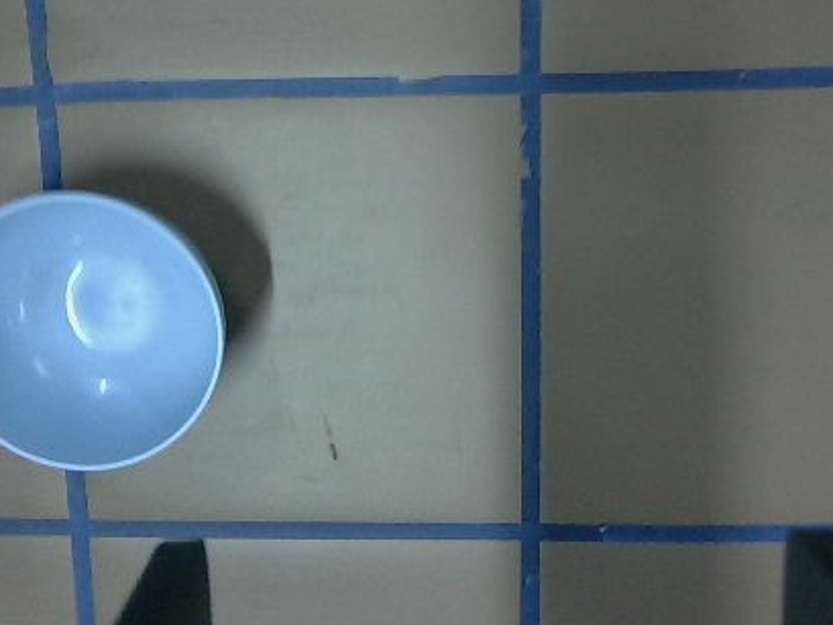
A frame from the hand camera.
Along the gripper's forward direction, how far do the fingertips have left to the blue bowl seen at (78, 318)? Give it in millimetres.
329mm.
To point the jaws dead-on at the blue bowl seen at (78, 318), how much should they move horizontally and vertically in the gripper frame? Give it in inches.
7.5in to the left; 1.3in down.
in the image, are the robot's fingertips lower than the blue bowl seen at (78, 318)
Yes.
